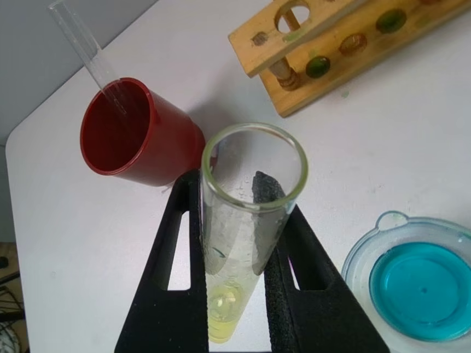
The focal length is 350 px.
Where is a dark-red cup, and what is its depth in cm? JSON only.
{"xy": [146, 153], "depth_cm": 27.2}
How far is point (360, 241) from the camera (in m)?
0.224
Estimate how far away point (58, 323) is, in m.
0.419
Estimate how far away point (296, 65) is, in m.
0.298
